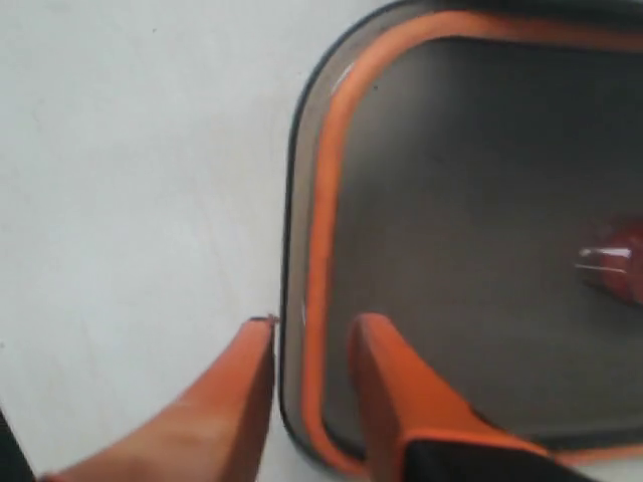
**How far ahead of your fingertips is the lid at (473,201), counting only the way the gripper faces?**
0.072 m

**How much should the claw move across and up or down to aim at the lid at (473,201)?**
right: 0.058 m and up: 0.015 m

